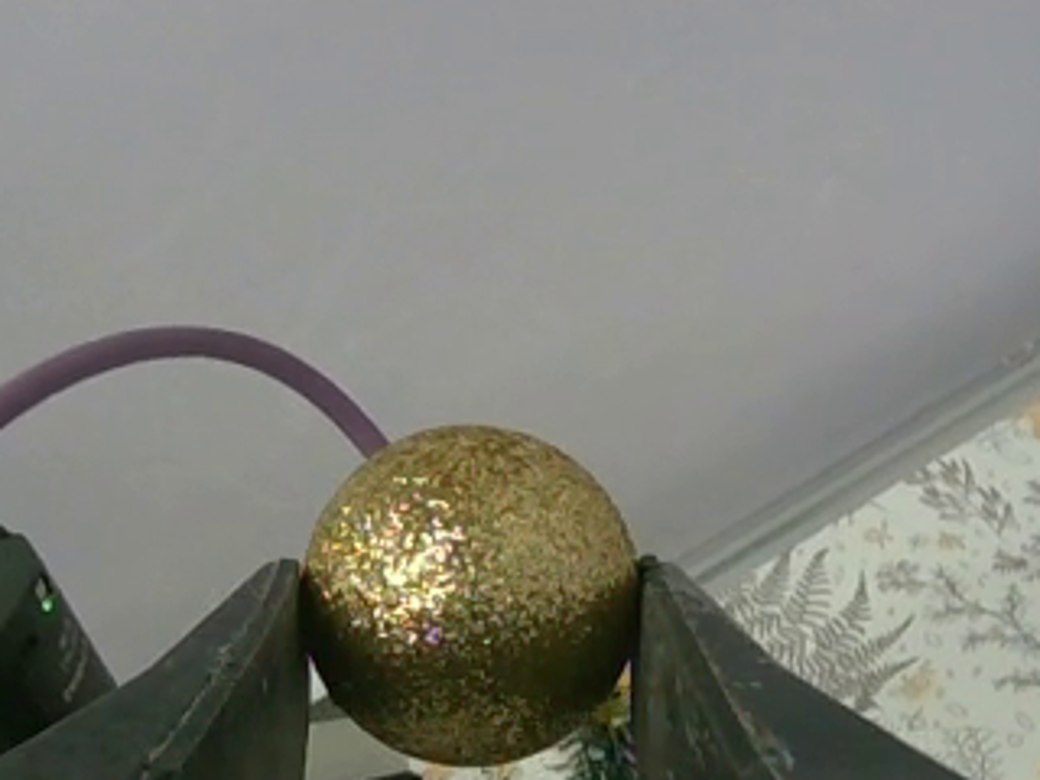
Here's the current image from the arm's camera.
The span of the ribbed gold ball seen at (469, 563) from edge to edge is 0.036 m.
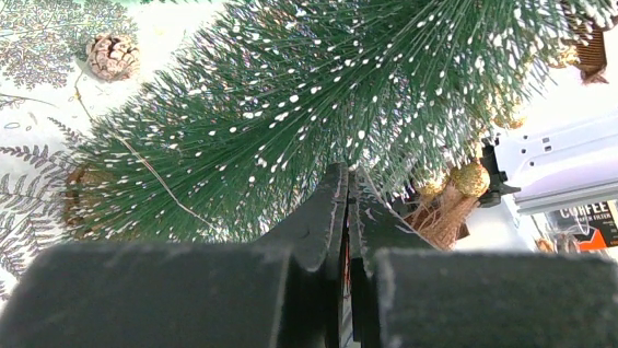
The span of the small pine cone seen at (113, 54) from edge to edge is 0.040 m.
